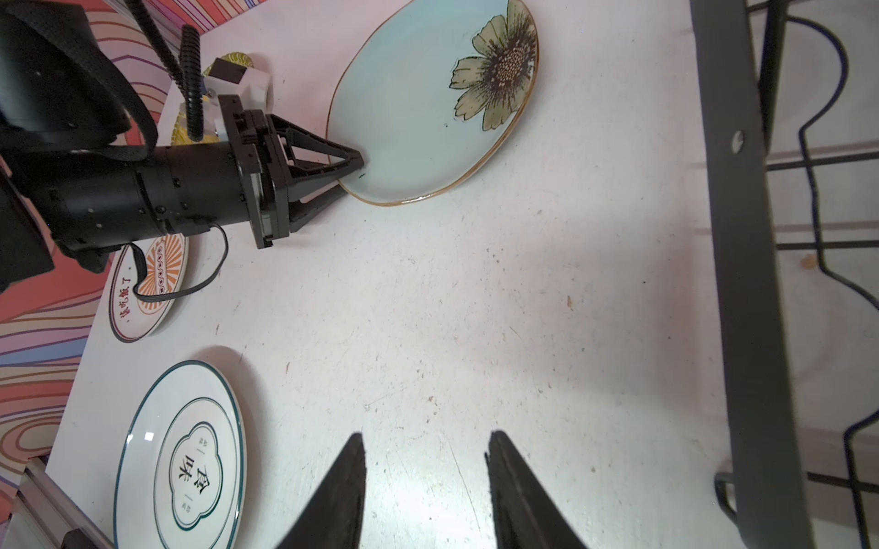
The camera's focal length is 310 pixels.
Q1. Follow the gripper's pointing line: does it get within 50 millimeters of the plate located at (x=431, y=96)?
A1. No.

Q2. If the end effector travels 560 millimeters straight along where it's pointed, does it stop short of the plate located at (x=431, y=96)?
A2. No.

